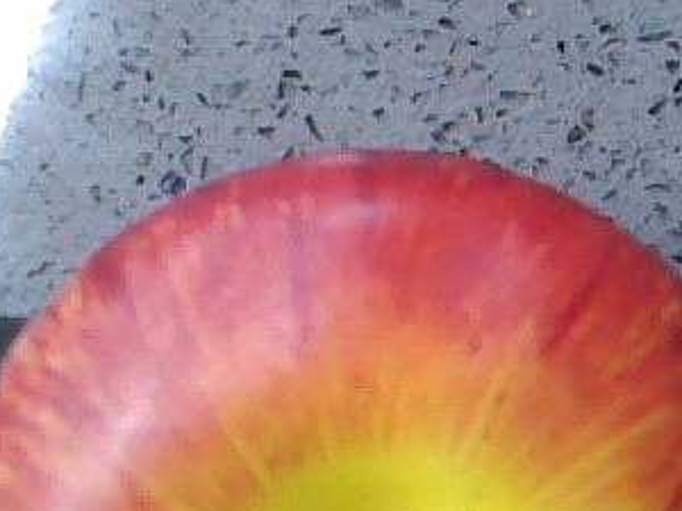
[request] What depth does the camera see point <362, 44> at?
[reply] 151 millimetres
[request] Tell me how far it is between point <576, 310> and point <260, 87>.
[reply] 80 millimetres
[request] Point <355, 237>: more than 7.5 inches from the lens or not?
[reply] no
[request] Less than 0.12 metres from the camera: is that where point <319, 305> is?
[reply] yes
